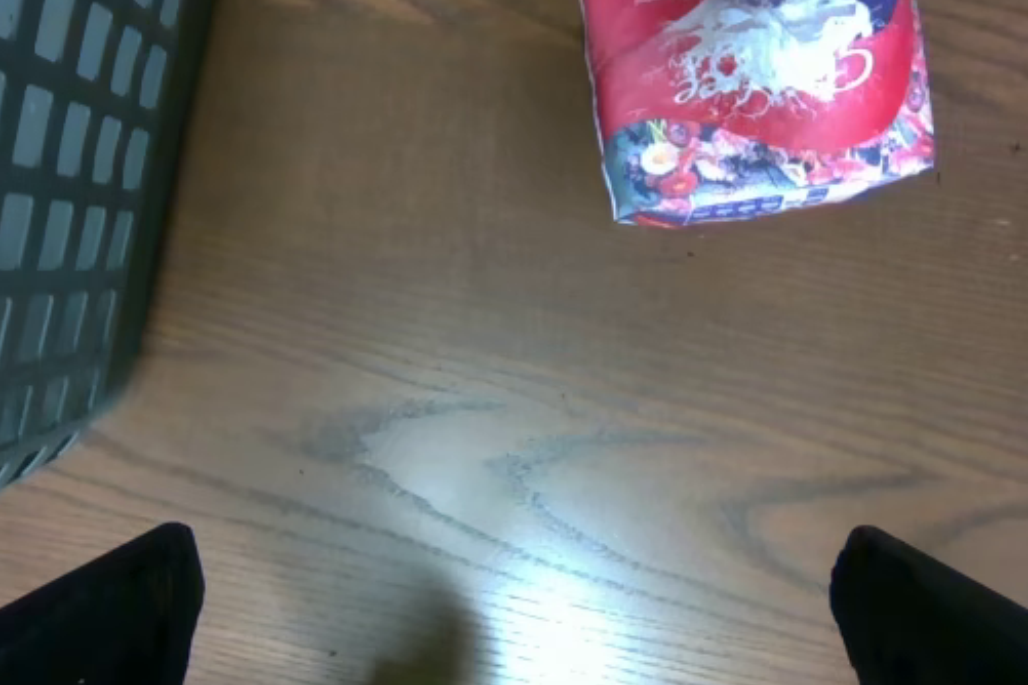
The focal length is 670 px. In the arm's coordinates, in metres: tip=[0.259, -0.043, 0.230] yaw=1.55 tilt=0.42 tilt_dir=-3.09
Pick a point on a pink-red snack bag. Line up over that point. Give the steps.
Pink-red snack bag: at (760, 60)
Where the gripper would land: (524, 379)
Offset right in the picture ≈ 0.092 m
Offset up in the picture ≈ 0.135 m
Picture right, in the arm's axes = (cos(yaw), sin(yaw)) = (cos(1.55), sin(1.55)) = (0.021, 1.000)
Picture up, in the arm's axes = (-sin(yaw), cos(yaw)) = (-1.000, 0.021)
Move = offset right × picture right + offset up × picture up = 0.092 × (0.021, 1.000) + 0.135 × (-1.000, 0.021) = (-0.133, 0.095) m
New position = tip + move = (0.259, -0.043) + (-0.133, 0.095) = (0.126, 0.052) m
Distance to move = √((-0.133)² + 0.095²) = 0.163 m
Lined up before moving (within 0.02 m)? 0.163 ≥ 0.02, so no
